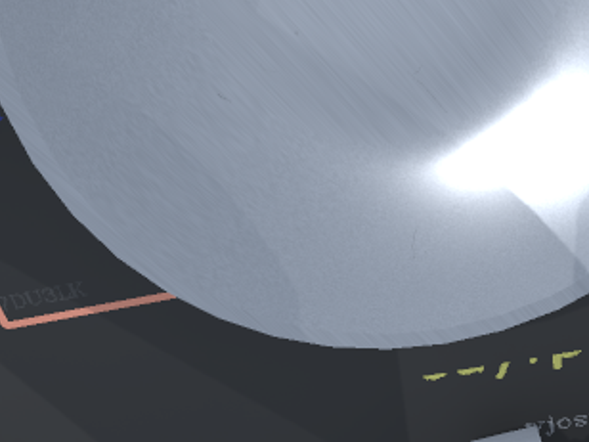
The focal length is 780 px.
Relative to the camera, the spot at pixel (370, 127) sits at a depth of 131 millimeters.
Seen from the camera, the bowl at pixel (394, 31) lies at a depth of 123 millimeters.
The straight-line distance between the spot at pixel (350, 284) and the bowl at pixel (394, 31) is 41 millimeters.
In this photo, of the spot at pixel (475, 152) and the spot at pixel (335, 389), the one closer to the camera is the spot at pixel (475, 152).
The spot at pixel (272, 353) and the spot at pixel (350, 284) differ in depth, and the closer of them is the spot at pixel (350, 284).
